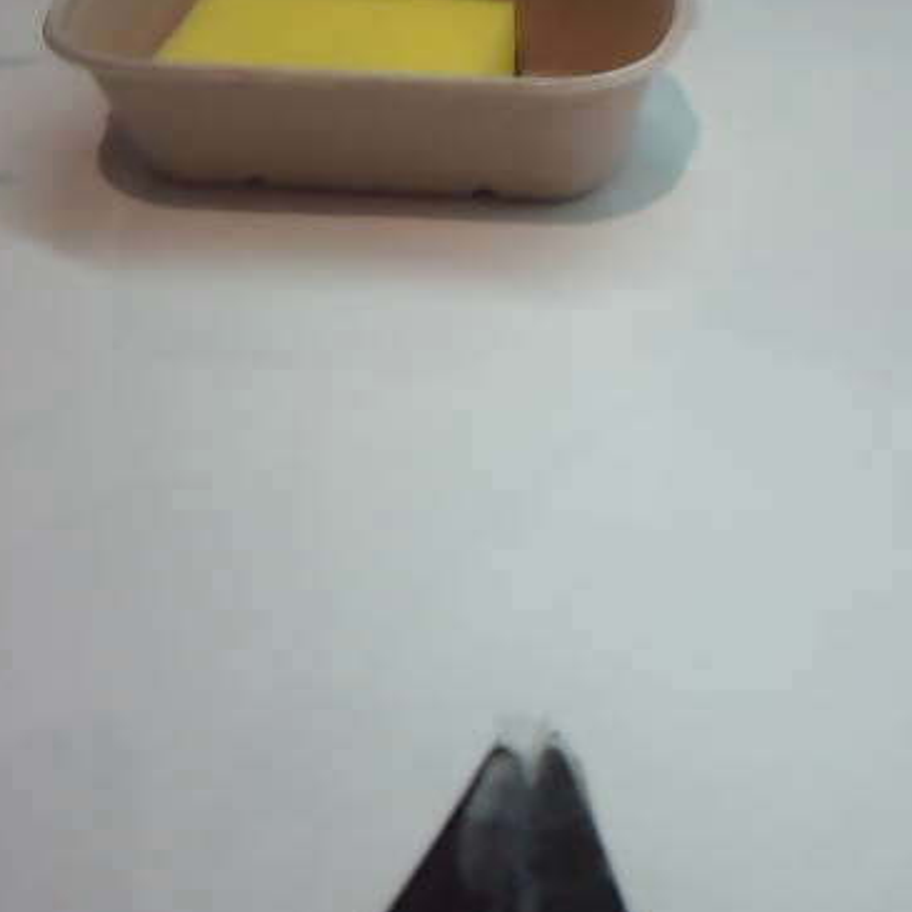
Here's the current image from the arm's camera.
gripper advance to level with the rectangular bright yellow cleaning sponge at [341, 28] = 30.5 centimeters
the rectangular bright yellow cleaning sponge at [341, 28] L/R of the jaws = left
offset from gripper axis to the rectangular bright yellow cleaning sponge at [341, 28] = 9.1 centimeters to the left; 3.0 centimeters down
